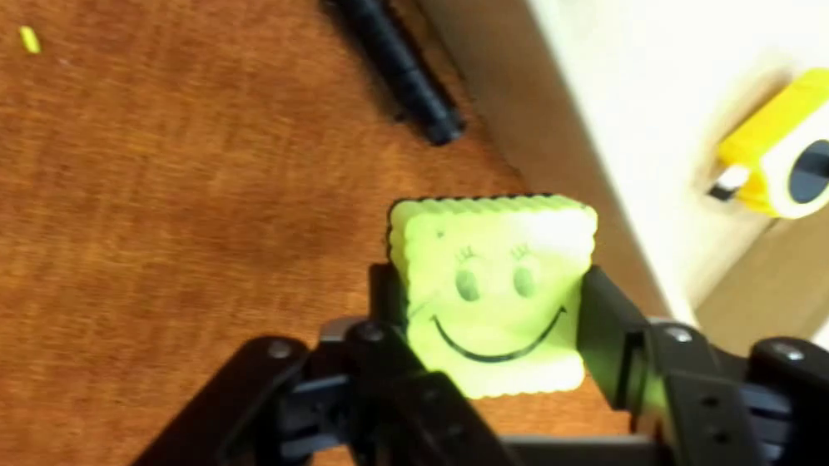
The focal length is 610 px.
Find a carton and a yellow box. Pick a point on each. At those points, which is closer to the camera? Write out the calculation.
Carton: at (521, 76), depth ≈ 18.6 cm
Yellow box: at (495, 309), depth ≈ 14.8 cm
Comparison: 14.8 < 18.6
Closer to the camera: yellow box
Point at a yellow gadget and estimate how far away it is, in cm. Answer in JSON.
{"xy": [801, 143], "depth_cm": 26.8}
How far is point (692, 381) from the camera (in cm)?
10.2
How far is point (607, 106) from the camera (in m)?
0.250
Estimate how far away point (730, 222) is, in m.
0.310
